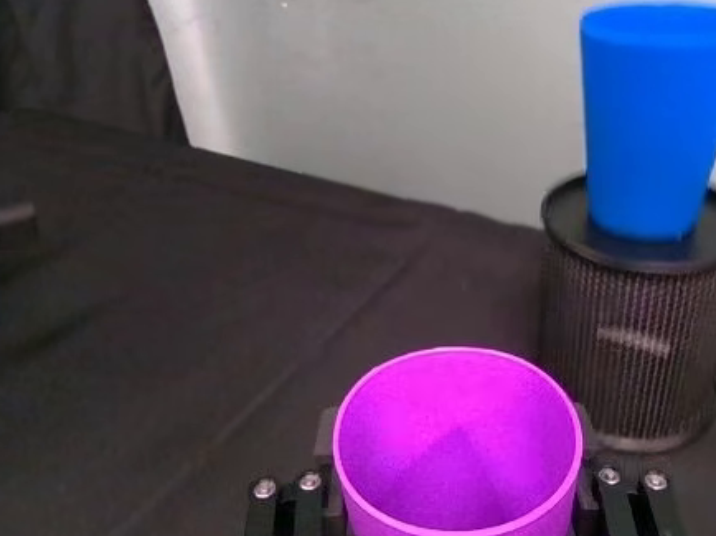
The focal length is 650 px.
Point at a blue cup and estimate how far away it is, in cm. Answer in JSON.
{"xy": [662, 61], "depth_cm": 21.6}
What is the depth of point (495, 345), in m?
0.350
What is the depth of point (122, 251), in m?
0.453
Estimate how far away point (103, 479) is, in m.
0.285
